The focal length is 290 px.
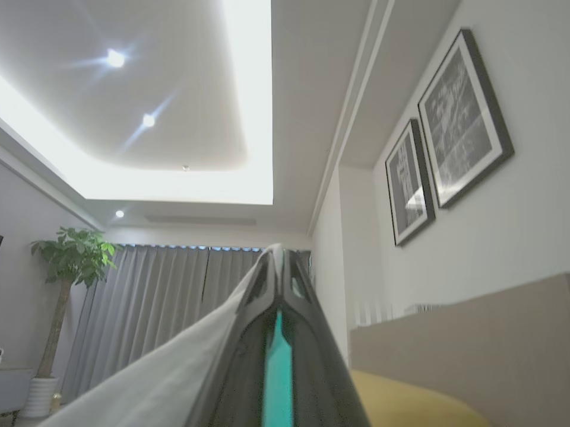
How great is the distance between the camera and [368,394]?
634 millimetres

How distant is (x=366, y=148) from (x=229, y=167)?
56.44 inches

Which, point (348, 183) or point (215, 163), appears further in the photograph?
point (215, 163)

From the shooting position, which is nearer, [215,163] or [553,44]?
[553,44]

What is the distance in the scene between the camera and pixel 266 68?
2.026m

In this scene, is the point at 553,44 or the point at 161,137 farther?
the point at 161,137

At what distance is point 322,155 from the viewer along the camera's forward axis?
2.663 metres

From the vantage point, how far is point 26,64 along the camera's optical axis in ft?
6.607

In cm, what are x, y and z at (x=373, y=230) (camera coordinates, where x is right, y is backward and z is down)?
(64.0, -214.8, 12.6)

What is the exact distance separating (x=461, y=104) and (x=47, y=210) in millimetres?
3807

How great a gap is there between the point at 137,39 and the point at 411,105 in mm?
1723

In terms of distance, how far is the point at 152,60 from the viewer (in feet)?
6.559

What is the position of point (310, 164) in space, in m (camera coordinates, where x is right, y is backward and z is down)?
(0.233, -2.801, -0.456)

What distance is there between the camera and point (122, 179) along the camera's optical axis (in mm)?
3308

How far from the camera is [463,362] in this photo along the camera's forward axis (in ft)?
2.295

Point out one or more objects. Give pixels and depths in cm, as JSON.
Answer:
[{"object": "potted plant", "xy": [69, 261], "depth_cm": 302.5}]

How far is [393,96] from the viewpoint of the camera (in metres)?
1.798

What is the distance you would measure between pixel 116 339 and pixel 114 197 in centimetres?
177.2
